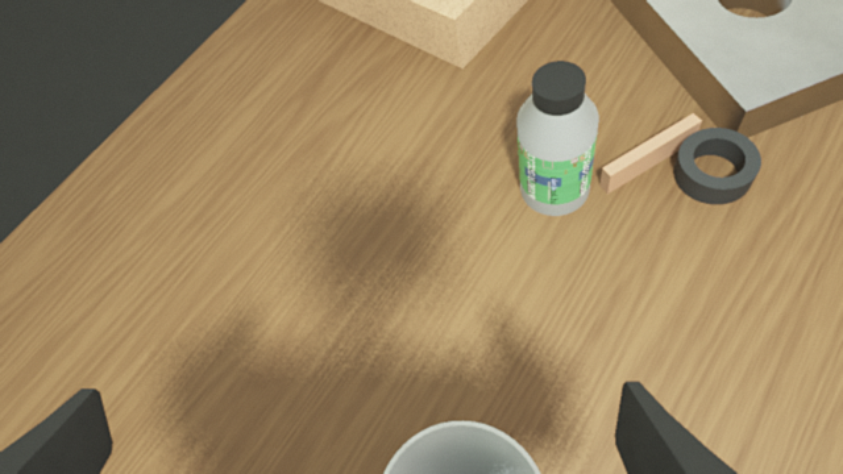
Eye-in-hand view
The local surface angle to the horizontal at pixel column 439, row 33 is 90 deg.
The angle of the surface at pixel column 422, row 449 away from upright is 3 deg.
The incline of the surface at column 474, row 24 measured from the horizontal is 90 deg.
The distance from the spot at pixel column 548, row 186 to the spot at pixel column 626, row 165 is 5.9 cm.
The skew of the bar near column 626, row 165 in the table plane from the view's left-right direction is 30 deg.
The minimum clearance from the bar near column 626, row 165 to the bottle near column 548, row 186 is 0.7 cm.
